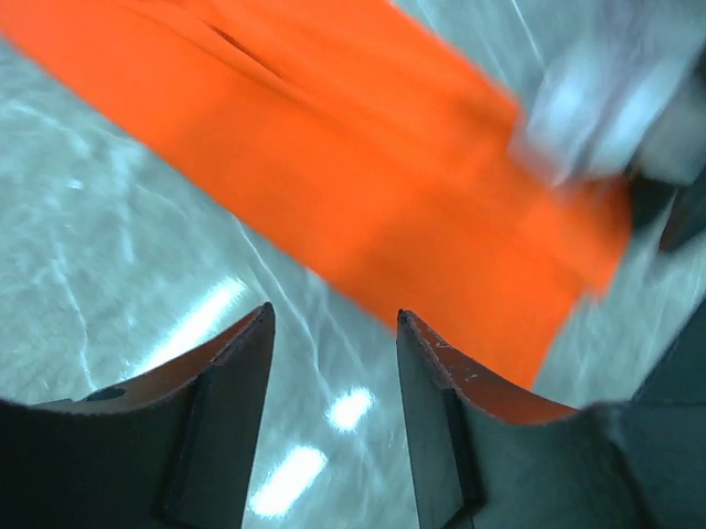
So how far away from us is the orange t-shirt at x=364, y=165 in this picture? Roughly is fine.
around 32 cm

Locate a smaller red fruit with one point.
not found

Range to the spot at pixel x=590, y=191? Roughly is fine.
around 36 cm

